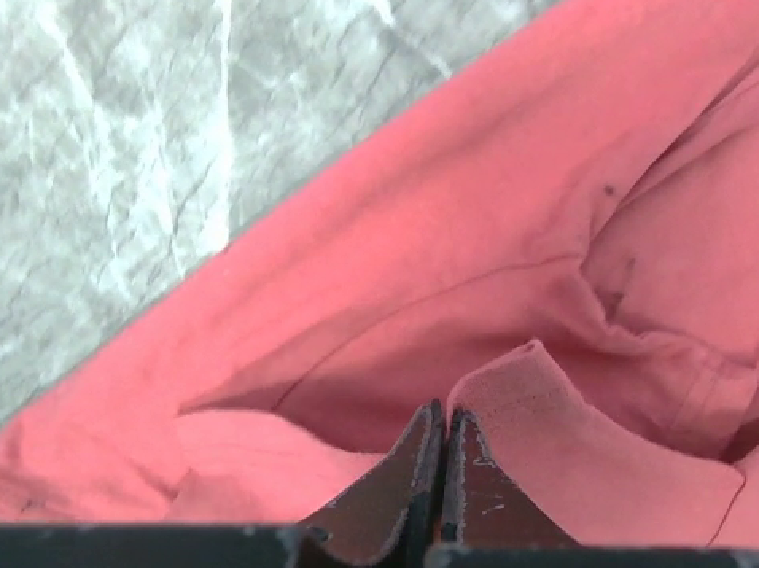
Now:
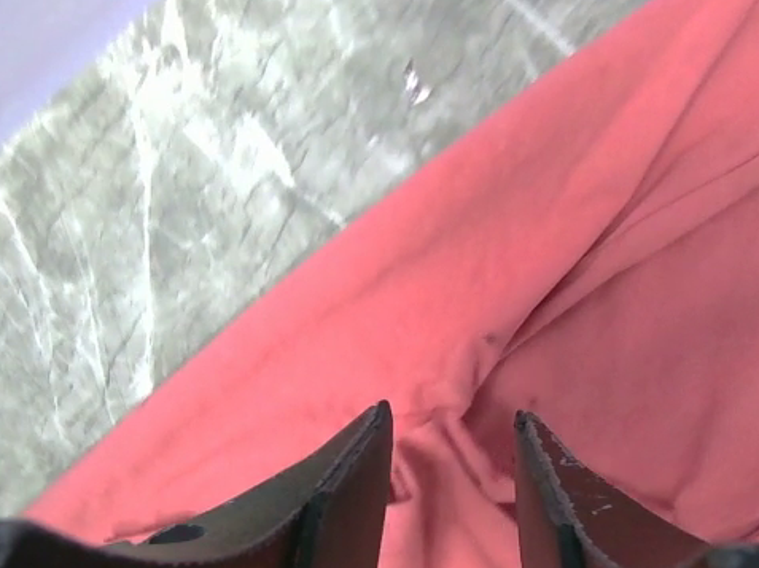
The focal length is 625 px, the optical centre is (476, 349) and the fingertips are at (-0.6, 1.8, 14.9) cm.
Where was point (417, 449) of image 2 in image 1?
[525, 300]
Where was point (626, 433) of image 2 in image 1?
[717, 295]
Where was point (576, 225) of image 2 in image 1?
[691, 85]
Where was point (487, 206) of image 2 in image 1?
[608, 58]
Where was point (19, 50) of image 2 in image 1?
out of view
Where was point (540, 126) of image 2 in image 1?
out of view
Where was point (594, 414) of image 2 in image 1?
[689, 276]
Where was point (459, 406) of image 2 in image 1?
[578, 254]
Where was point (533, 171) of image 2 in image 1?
[660, 24]
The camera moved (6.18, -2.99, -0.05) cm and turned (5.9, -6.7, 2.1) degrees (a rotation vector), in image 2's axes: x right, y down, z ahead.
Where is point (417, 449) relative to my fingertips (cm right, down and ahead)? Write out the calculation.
In image 1: (525, 300)
Lens distortion: small
Without the rotation = (525, 300) rotated by (-5.9, 6.7, -2.1) degrees = (599, 361)
Disparity in x = 599 - 417 = 182 px
Pixels from centre = 599 - 476 = 123 px
Depth = (focal length · move right - pixels from centre · move ahead) / disparity = (625 · 6.18 - 123 · (-0.05)) / 182 = (3862.5 - (-6.15)) / 182 = 3868.65 / 182 = 21.3 cm
Right of the camera = (x - centre x) · depth / focal length = (417 - 476) · 21.3 / 625 = -2.0 cm
Down from the camera = (y - centre y) · depth / focal length = (449 - 349) · 21.3 / 625 = 3.4 cm
Offset = (right, down, depth) - fingertips = (-2.0, 3.4, 21.3) - (-0.6, 1.8, 14.9) = (-1.4, 1.6, 6.4) cm
If I closed now, would that point be between the fingertips? no
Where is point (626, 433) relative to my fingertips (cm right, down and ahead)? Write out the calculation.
In image 1: (717, 295)
Lens distortion: small
Without the rotation = (717, 295) rotated by (-5.9, 6.7, -2.1) degrees = (803, 348)
Disparity in x = 803 - 626 = 177 px
Pixels from centre = 803 - 476 = 327 px
Depth = (focal length · move right - pixels from centre · move ahead) / disparity = (625 · 6.18 - 327 · (-0.05)) / 177 = (3862.5 - (-16.35)) / 177 = 3878.85 / 177 = 21.9 cm
Right of the camera = (x - centre x) · depth / focal length = (626 - 476) · 21.9 / 625 = 5.3 cm
Down from the camera = (y - centre y) · depth / focal length = (433 - 349) · 21.9 / 625 = 2.9 cm
Offset = (right, down, depth) - fingertips = (5.3, 2.9, 21.9) - (-0.6, 1.8, 14.9) = (5.9, 1.1, 7.0) cm
If I closed now, would that point be between the fingertips? no
